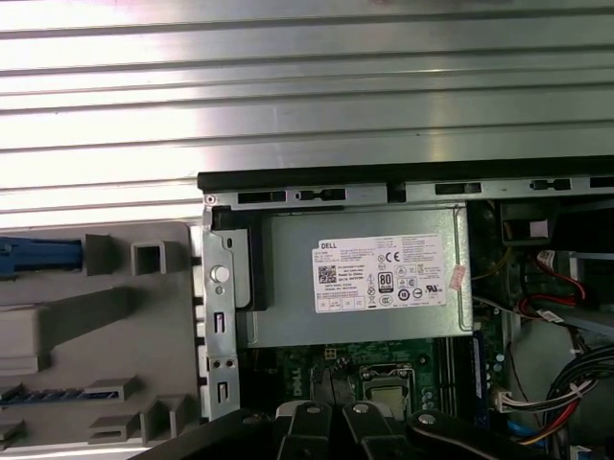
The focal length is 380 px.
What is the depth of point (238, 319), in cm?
21.8
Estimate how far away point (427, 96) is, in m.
0.384
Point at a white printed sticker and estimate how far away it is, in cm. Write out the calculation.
Position in the image: (380, 272)
Edge pixels: (314, 277), (444, 268)
Apparent size = √((444 - 314)² + (277 - 268)²) = 130 px
Physical size ≈ 7.7 cm
Distance = focal length · physical size / apparent size = 380 · 7.7 / 130 = 22.5 cm
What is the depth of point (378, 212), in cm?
22.2
